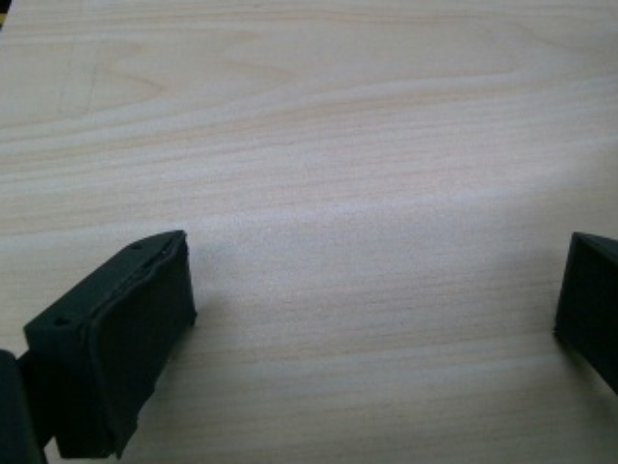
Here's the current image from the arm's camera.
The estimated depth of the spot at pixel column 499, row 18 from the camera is 0.146 metres.
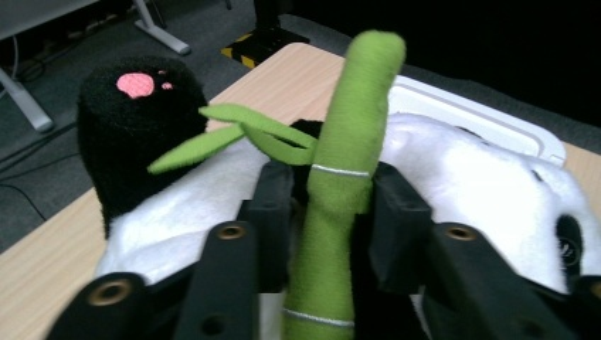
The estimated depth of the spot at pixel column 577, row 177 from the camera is 0.333 metres.
